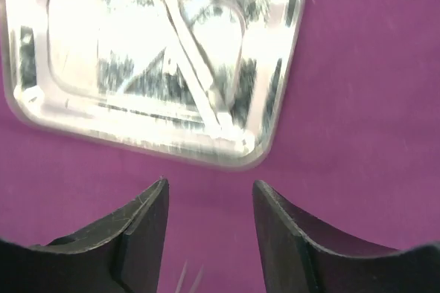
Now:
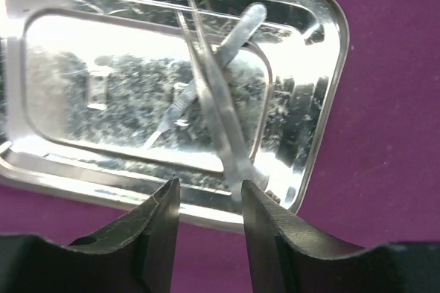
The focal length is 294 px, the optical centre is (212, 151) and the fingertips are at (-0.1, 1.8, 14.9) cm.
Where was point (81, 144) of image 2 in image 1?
[92, 94]
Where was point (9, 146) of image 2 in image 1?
[37, 96]
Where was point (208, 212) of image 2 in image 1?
[195, 153]
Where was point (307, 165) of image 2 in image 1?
[274, 112]
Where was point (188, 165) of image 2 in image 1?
[178, 112]
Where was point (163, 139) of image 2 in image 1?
[156, 88]
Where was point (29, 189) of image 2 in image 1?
[52, 133]
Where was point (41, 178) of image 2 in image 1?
[61, 123]
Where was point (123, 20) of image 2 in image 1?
out of view
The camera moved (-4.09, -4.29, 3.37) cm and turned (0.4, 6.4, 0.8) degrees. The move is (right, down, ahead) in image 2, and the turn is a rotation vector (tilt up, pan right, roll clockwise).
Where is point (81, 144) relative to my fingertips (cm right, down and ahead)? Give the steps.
In image 1: (92, 94)
Lens distortion: small
Corrected for the turn = (92, 94) rotated by (-0.4, -6.4, -0.8) degrees = (51, 95)
Disparity in y = 95 - 144 = -49 px
Pixels from centre = 95 - 151 = -56 px
Depth = (focal length * move down - pixels from centre * move ahead) / disparity = (294 * (-4.29) - (-56) * 3.37) / (-49) = (-1261.26 - (-188.72)) / (-49) = -1072.54 / (-49) = 21.9 cm
Right of the camera = (x - centre x) * depth / focal length = (81 - 212) * 21.9 / 294 = -9.8 cm
Down from the camera = (y - centre y) * depth / focal length = (144 - 151) * 21.9 / 294 = -0.5 cm
From the fingertips = (right, down, depth) - fingertips = (-9.8, -0.5, 21.9) - (-0.1, 1.8, 14.9) = (-9.7, -2.3, 7.0) cm
Is that point where the fingertips would close? no
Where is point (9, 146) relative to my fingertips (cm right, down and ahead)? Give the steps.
In image 1: (37, 96)
Lens distortion: small
Corrected for the turn = (37, 96) rotated by (-0.4, -6.4, -0.8) degrees = (-11, 97)
Disparity in y = 97 - 146 = -49 px
Pixels from centre = 97 - 151 = -54 px
Depth = (focal length * move down - pixels from centre * move ahead) / disparity = (294 * (-4.29) - (-54) * 3.37) / (-49) = (-1261.26 - (-181.98)) / (-49) = -1079.28 / (-49) = 22.0 cm
Right of the camera: about -15.5 cm
Down from the camera: about -0.4 cm
From the fingertips = (right, down, depth) - fingertips = (-15.5, -0.4, 22.0) - (-0.1, 1.8, 14.9) = (-15.4, -2.2, 7.1) cm
Is that point where the fingertips would close? no
